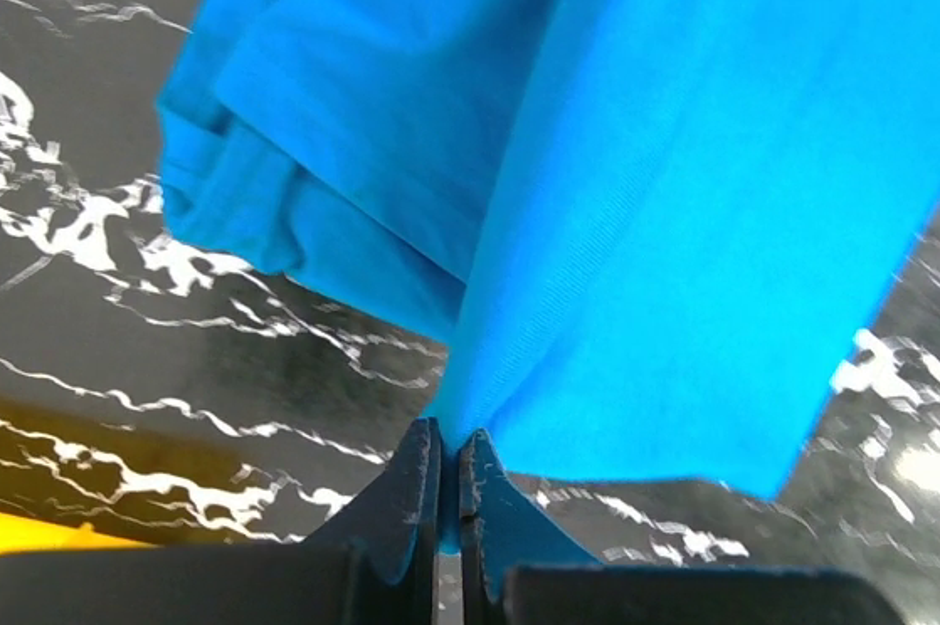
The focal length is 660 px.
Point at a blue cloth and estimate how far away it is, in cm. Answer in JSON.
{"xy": [774, 89], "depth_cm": 18.4}
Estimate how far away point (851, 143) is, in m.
0.196
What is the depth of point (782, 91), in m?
0.185
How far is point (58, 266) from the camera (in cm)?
24.0
